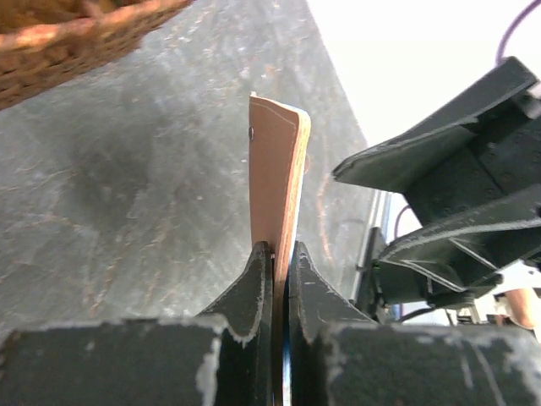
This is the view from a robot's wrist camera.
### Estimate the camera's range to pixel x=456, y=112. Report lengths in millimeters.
Approx. 196 millimeters.

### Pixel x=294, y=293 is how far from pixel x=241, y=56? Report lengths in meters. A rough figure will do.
Approx. 0.32 meters.

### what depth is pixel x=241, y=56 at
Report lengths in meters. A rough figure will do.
Approx. 0.36 meters.

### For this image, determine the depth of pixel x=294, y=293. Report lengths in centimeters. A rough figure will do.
Approx. 9 centimeters.

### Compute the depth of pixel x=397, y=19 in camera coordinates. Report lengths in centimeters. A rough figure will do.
Approx. 59 centimeters.

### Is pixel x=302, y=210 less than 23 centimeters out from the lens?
Nope.

